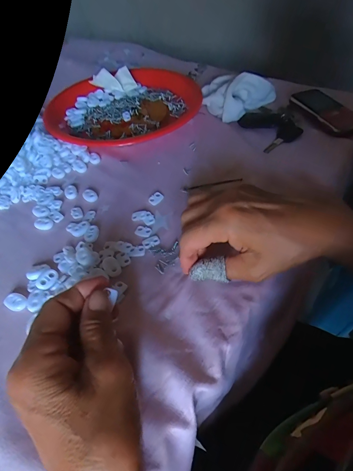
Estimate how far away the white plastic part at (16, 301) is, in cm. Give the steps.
Edge pixels: (3, 302), (26, 302)
Actual size ≈ 2.2 cm
Size in the image = 26 − 3 = 23 px
Focal length ≈ 280 px
Depth = focal length × actual size ÷ size in the image = 280 × 2.2 ÷ 23 = 26.8 cm
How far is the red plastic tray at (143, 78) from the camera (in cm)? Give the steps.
Edge pixels: (44, 126), (201, 89)
Actual size ≈ 27.3 cm
Size in the image = √((201 − 44)² + (126 − 89)²) = 161 px
Depth = focal length × actual size ÷ size in the image = 280 × 27.3 ÷ 161 = 47.5 cm
